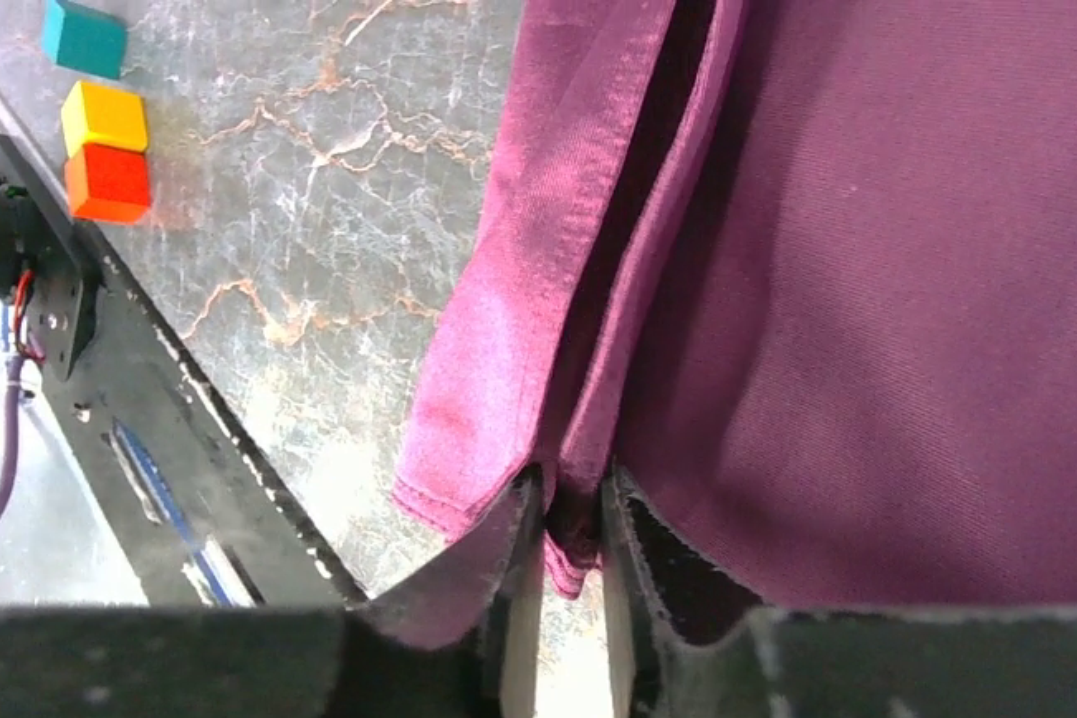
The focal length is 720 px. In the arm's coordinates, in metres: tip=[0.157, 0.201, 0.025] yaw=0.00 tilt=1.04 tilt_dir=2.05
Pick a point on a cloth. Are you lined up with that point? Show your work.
Cloth: at (879, 285)
Spot straight below the gripper: (572, 479)
Error right in the image ~ 0.056 m
Error up in the image ~ 0.038 m
Image right, in the arm's axes = (cos(yaw), sin(yaw)) = (cos(0.00), sin(0.00)) = (1.000, 0.000)
Image up, in the arm's axes = (-sin(yaw), cos(yaw)) = (0.000, 1.000)
Move = error right * image right + error up * image up = 0.056 * (1.000, 0.000) + 0.038 * (0.000, 1.000) = (0.056, 0.038) m
New position = tip + move = (0.157, 0.201) + (0.056, 0.038) = (0.213, 0.239) m
Distance to move = sqrt(0.056**2 + 0.038**2) = 0.068 m
Lined up (within 0.02 m)? 0.068 >= 0.02, so no
